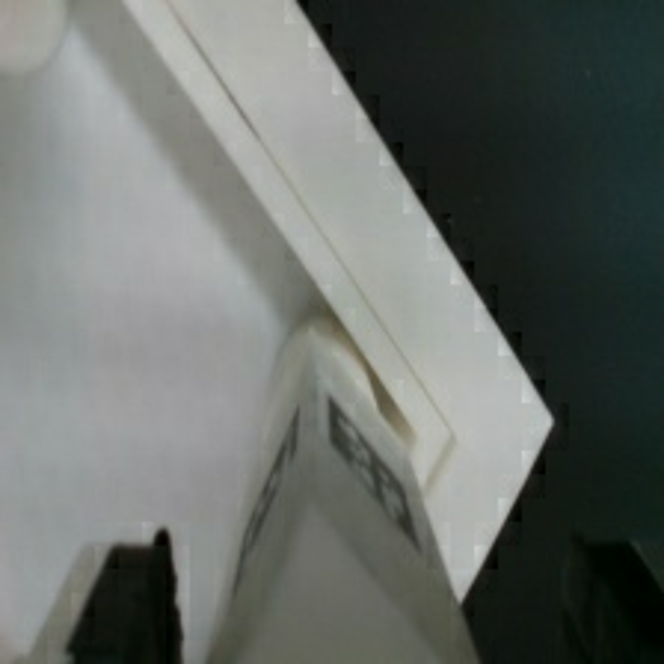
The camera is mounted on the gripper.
Query: Depth estimate for the surface at column 143, row 211, please.
Result: 14.3 centimetres
Query: does the surface at column 609, row 108 exceed 22 centimetres in distance from the camera
(yes/no)
Result: No
Query: Could you check if the surface at column 609, row 413 is closer to the camera than 30 centimetres? (yes/no)
Result: Yes
Query: What's the depth of the surface at column 475, row 265 in this frame?
Result: 15.6 centimetres
